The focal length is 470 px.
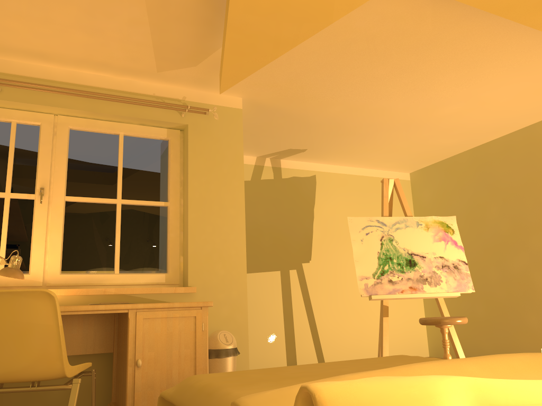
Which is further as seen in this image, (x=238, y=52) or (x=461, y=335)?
(x=461, y=335)

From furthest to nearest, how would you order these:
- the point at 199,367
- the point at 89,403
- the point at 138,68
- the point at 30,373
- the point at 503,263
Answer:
the point at 503,263
the point at 138,68
the point at 89,403
the point at 199,367
the point at 30,373

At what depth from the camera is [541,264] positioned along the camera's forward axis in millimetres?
4609

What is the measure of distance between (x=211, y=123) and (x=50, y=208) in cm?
135

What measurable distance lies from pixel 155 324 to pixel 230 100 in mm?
2022

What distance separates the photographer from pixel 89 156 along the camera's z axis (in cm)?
346

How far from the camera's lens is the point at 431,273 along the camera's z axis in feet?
13.4

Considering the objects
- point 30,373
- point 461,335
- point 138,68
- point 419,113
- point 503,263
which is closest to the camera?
point 30,373

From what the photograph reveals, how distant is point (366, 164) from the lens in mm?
5925

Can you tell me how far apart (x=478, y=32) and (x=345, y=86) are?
105 cm

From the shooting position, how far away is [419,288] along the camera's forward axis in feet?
13.1

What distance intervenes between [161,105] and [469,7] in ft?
7.33

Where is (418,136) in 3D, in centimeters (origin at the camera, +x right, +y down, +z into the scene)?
(158, -71, 502)

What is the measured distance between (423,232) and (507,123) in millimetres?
1553

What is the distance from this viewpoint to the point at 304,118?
4.42m

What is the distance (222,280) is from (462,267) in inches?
84.9

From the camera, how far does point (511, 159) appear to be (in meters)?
4.99

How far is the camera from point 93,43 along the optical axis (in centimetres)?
306

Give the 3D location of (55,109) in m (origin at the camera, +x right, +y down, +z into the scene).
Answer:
(-1.53, -0.66, 3.33)

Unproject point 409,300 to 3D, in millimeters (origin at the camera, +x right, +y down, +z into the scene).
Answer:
(1755, 1238, 5952)

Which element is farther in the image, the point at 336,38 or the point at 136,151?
the point at 136,151

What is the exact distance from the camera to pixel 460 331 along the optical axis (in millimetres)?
5466

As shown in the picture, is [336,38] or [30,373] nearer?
[30,373]
